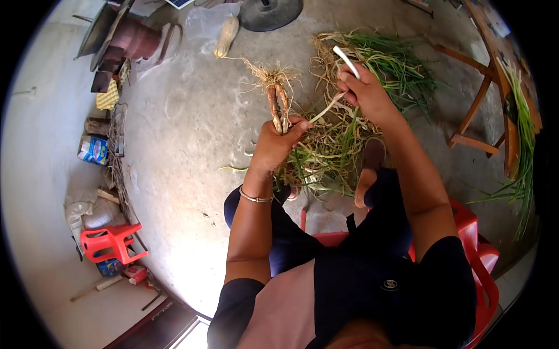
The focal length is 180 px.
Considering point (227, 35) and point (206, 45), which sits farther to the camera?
point (206, 45)

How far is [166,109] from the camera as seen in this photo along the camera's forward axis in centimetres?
102.7

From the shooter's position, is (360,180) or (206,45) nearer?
(360,180)

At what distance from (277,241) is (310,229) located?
0.466 m

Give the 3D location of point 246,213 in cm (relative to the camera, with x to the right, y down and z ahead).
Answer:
(-5.0, 7.3, 31.8)

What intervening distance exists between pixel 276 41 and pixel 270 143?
2.649ft

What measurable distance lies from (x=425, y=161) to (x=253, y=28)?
1.046 meters

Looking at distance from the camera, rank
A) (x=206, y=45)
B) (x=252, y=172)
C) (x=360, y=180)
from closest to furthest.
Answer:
(x=252, y=172)
(x=360, y=180)
(x=206, y=45)

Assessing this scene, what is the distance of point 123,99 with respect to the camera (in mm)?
1249

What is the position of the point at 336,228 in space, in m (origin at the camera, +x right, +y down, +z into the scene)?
(0.299, 0.265, 0.801)

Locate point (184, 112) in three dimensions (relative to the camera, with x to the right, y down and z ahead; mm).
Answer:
(-566, -384, 980)

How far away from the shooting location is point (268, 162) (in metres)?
0.288

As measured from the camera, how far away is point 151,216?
4.003 feet

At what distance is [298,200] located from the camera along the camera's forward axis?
32.87 inches

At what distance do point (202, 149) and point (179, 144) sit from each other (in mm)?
211

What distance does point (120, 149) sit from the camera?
1.253 metres

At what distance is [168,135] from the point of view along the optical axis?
1.048 metres

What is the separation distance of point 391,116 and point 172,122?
120.7 cm

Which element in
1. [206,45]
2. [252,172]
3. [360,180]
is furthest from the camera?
[206,45]

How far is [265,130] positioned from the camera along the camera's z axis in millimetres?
295

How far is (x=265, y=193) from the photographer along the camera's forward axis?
1.042ft

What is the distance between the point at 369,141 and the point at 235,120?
650 mm
